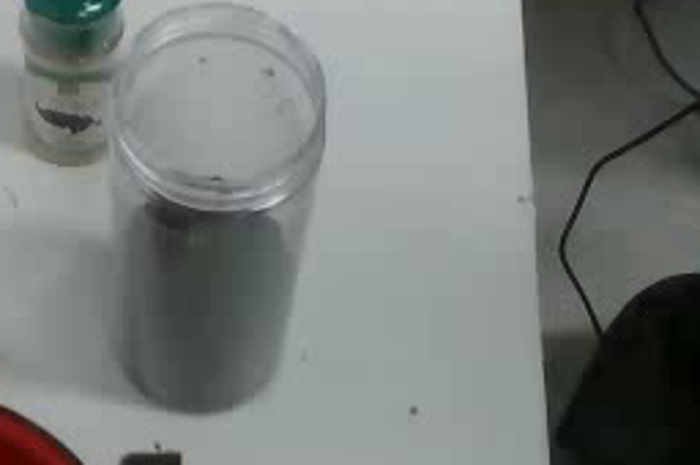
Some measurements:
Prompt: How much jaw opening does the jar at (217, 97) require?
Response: About 6.0 centimetres.

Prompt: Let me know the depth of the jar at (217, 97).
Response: Somewhere near 48.0 centimetres.

